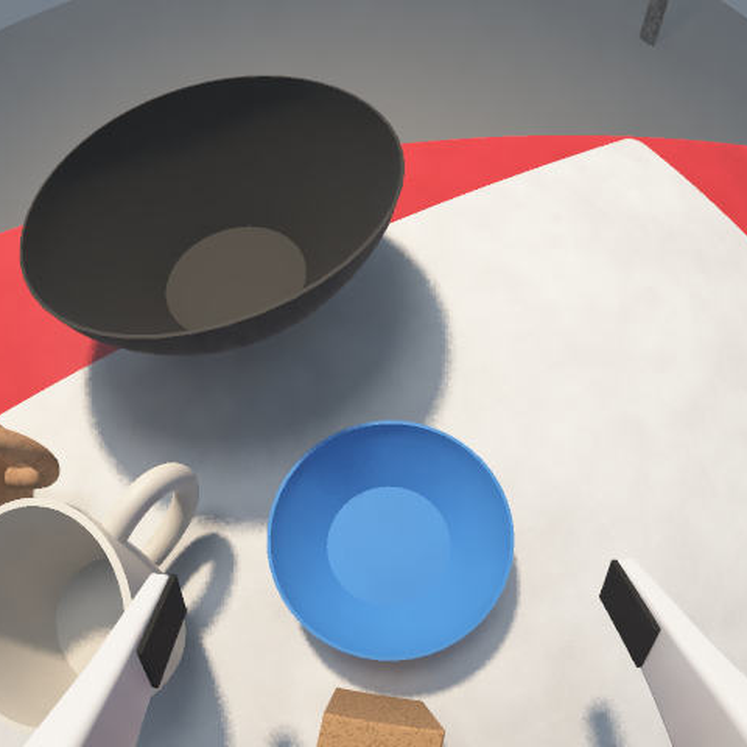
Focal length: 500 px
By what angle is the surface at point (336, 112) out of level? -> 70 deg.
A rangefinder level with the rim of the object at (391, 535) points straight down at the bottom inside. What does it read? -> 2 cm.
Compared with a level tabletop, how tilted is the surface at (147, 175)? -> 57 deg.
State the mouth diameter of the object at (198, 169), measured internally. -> 17 cm.
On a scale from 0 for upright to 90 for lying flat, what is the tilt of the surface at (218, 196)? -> 41 deg.
